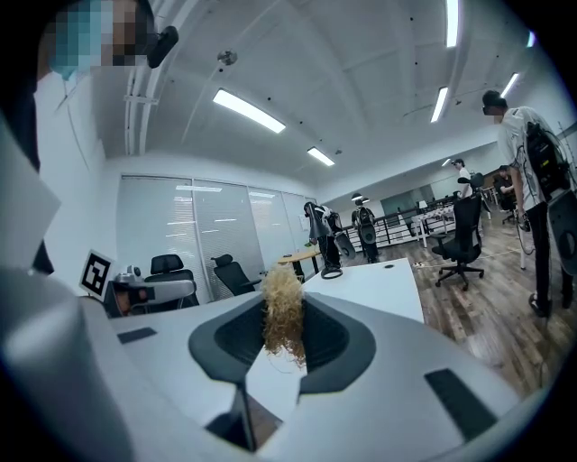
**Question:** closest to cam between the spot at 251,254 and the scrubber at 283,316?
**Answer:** The scrubber at 283,316

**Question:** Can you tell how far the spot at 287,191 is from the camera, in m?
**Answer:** 3.814 m

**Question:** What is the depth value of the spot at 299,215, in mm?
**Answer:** 3930 mm

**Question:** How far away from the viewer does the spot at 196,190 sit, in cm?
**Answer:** 208.0 cm

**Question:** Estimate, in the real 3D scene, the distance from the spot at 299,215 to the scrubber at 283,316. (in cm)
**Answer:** 388.6 cm

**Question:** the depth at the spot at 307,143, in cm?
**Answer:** 360.1 cm

